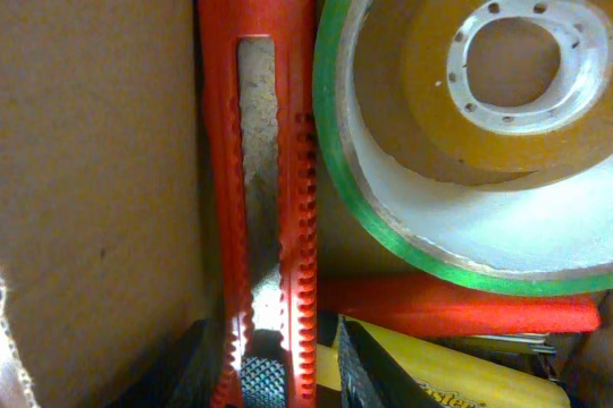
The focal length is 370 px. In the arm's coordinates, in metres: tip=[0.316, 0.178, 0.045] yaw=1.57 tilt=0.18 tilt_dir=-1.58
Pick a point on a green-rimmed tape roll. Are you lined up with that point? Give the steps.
Green-rimmed tape roll: pixel (528, 236)
Where the gripper would land: (279, 324)
Error right in the image: about 0.063 m
Error up in the image: about 0.023 m
Image right, in the arm's axes = (cos(yaw), sin(yaw)) = (cos(1.57), sin(1.57)) = (0.001, 1.000)
Image up, in the arm's axes = (-sin(yaw), cos(yaw)) = (-1.000, 0.001)
Move = error right * image right + error up * image up = 0.063 * (0.001, 1.000) + 0.023 * (-1.000, 0.001) = (-0.023, 0.063) m
Goal = tip + move = (0.316, 0.178) + (-0.023, 0.063) = (0.293, 0.241) m
Length of the move = sqrt((-0.023)^2 + 0.063^2) = 0.067 m
Lined up (within 0.02 m)? 0.067 >= 0.02, so no
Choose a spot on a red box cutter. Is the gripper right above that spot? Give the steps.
Red box cutter: pixel (236, 20)
Where the gripper would land: (279, 324)
Error right in the image: about -0.012 m
Error up in the image: about 0.074 m
Image right, in the arm's axes = (cos(yaw), sin(yaw)) = (cos(1.57), sin(1.57)) = (0.001, 1.000)
Image up, in the arm's axes = (-sin(yaw), cos(yaw)) = (-1.000, 0.001)
Move = error right * image right + error up * image up = -0.012 * (0.001, 1.000) + 0.074 * (-1.000, 0.001) = (-0.074, -0.012) m
Goal = tip + move = (0.316, 0.178) + (-0.074, -0.012) = (0.242, 0.166) m
Length of the move = sqrt((-0.074)^2 + (-0.012)^2) = 0.075 m
Lined up (within 0.02 m)? 0.075 >= 0.02, so no
